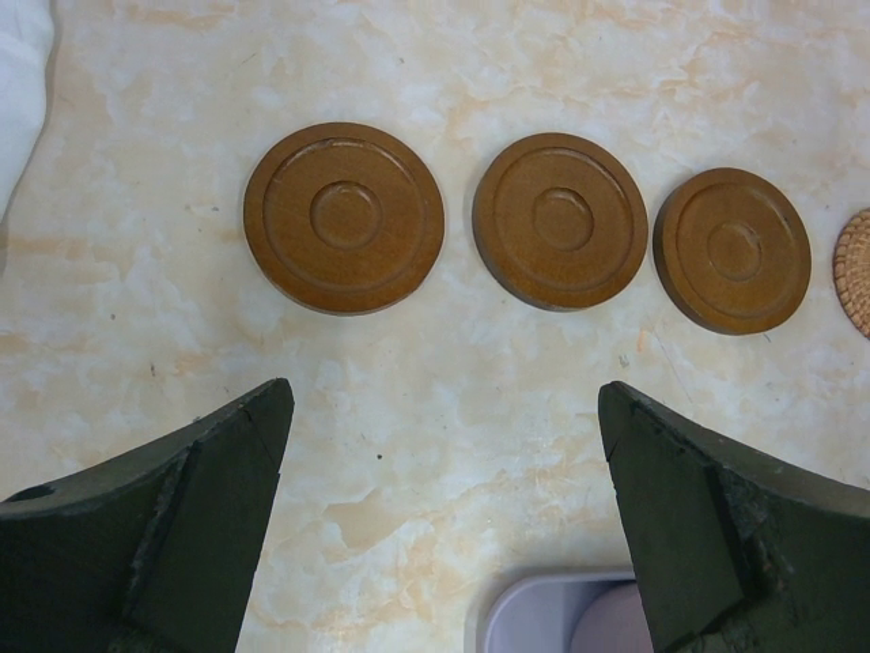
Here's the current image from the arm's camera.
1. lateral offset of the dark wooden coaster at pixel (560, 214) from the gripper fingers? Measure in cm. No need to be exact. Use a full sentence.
Seen from the wrist camera, the dark wooden coaster at pixel (560, 214) is offset from the fingertips by 7 centimetres right.
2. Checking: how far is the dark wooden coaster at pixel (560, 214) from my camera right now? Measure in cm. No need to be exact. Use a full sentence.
Looking through the camera, the dark wooden coaster at pixel (560, 214) is about 32 centimetres away.
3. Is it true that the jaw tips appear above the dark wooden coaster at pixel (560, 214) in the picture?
No.
